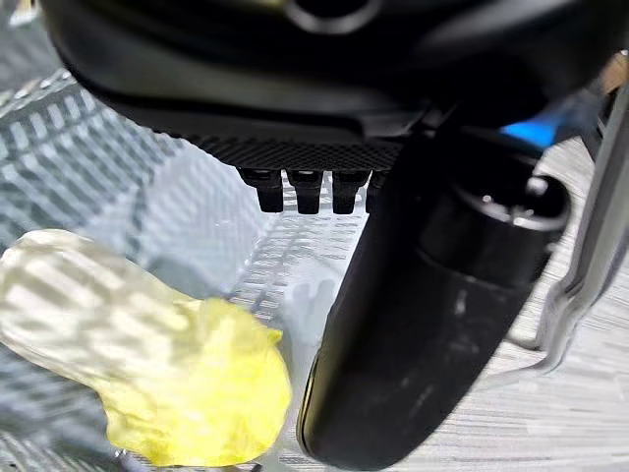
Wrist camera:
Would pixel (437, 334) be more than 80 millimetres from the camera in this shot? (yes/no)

no

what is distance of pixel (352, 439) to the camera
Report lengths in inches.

I'd estimate 2.6 inches.

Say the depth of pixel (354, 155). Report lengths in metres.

Roughly 0.073 metres.

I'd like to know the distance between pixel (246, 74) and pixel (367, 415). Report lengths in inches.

Estimated: 2.7 inches.

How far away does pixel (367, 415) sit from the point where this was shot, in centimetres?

Looks like 6.1 centimetres.

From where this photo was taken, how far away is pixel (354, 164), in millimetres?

80 millimetres or so.

